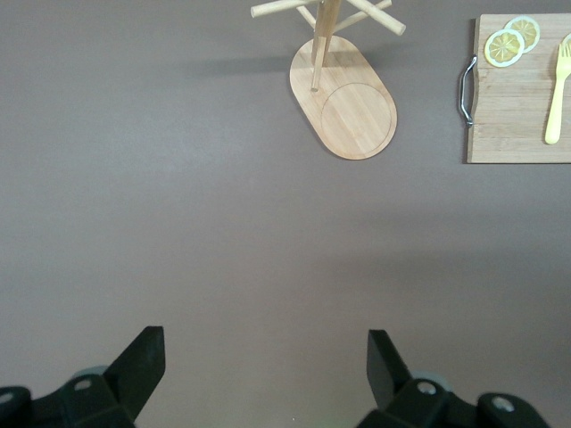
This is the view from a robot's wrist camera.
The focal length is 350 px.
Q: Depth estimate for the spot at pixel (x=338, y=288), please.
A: around 63.8 cm
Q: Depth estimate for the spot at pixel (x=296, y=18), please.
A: around 58.1 cm
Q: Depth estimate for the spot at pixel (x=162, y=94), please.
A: around 59.9 cm
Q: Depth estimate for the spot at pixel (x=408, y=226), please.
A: around 62.2 cm
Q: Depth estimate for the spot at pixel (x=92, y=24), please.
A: around 58.7 cm
